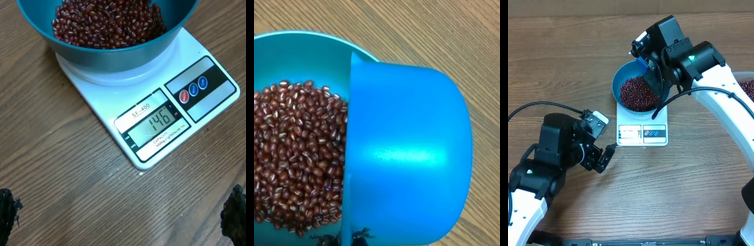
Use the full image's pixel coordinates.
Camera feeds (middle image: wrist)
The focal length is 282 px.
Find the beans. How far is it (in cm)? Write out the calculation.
Position in the image: (283, 166)
Edges: (279, 228), (288, 81)
Apparent size = sqrt((288 - 279)^2 + (228 - 81)^2) = 147 px
True size: about 11.8 cm
Depth = focal length * true size / apparent size = 282 * 11.8 / 147 = 22.6 cm
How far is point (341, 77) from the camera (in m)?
0.222
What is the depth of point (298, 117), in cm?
22.0
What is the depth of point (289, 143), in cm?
21.6
